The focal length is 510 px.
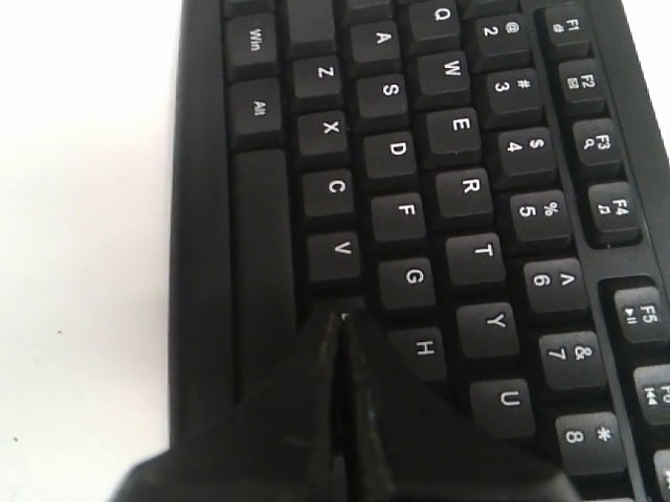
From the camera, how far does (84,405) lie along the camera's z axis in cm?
15.7

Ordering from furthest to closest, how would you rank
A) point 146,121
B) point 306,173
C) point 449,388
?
point 146,121 > point 306,173 > point 449,388

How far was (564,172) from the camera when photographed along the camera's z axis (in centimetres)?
14.7

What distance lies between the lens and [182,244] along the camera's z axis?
155mm

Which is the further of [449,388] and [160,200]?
[160,200]

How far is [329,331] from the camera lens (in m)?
0.103

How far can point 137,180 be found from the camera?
175 mm

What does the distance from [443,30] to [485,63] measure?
0.017 m

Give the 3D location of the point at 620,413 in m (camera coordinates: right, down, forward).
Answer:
(0.070, 0.045, 0.127)

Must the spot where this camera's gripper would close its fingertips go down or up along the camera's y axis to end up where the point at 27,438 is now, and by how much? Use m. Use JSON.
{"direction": "down", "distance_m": 0.029}

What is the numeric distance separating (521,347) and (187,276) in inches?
3.71

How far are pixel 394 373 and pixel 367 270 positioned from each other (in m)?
0.059

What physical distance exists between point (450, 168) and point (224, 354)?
83 millimetres

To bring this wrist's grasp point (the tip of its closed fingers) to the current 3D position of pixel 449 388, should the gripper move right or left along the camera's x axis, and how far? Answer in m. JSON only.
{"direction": "right", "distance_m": 0.028}

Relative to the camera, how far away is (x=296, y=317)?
141 millimetres

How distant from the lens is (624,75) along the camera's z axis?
0.153 meters

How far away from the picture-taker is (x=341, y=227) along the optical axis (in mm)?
147

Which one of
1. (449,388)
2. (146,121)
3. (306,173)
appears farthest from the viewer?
(146,121)

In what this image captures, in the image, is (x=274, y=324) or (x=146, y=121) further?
(x=146, y=121)

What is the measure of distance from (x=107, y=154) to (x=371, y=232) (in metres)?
0.098

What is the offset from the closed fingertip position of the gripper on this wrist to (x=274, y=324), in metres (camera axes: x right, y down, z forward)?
(-0.018, -0.008, 0.021)

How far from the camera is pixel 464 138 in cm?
15.0

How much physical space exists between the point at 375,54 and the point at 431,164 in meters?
0.040

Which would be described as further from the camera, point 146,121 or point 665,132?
point 146,121

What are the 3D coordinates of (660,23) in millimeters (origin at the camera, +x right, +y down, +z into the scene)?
(106, -67, 169)

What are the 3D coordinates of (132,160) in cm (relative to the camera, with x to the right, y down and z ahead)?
(-6.9, -2.4, 17.7)

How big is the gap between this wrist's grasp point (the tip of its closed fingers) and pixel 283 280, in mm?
35
